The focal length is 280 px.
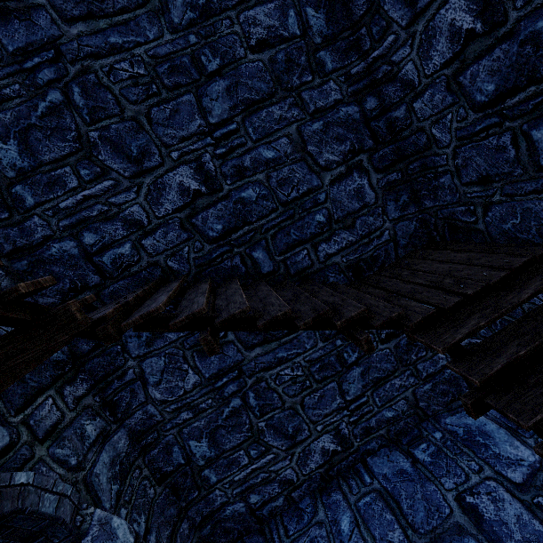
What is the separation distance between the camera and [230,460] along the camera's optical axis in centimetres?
485

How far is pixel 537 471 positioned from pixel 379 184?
476cm

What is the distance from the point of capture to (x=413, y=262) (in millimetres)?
4325

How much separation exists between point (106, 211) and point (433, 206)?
196 inches

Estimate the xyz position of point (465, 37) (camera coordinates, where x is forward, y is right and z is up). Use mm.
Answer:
(3010, 2080, 2509)

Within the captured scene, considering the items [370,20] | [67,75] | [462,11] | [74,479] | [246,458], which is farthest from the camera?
[246,458]

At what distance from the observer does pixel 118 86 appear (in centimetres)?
385

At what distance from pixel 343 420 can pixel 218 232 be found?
158 inches

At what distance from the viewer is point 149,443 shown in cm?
449

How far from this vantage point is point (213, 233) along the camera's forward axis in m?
4.32

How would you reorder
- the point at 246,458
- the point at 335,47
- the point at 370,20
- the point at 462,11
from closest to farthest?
the point at 462,11 → the point at 370,20 → the point at 335,47 → the point at 246,458

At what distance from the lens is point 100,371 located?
4222 millimetres

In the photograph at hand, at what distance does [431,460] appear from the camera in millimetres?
4776

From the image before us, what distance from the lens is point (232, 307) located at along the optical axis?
2755 millimetres

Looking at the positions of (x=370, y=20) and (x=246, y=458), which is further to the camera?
(x=246, y=458)

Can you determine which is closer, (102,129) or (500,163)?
(500,163)

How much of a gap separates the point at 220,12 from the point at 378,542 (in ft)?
25.8

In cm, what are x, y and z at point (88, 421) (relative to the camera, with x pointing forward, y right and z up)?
(386, -245, -201)

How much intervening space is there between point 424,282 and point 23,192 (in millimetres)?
5380

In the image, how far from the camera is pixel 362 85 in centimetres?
438

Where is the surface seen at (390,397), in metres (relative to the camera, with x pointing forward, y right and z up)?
(5.27, 2.22, -2.34)

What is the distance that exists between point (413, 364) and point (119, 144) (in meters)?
6.03
